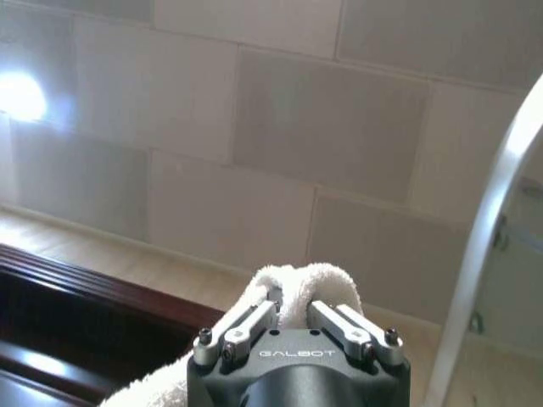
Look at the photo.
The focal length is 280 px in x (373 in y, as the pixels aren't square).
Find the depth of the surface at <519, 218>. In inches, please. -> 19.3 in
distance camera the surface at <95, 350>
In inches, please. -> 31.5 in
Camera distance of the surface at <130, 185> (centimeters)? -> 103.8 cm
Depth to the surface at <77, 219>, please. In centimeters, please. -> 110.6 cm
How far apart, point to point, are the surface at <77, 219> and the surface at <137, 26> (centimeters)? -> 61.6 cm
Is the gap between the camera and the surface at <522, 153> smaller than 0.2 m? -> nope
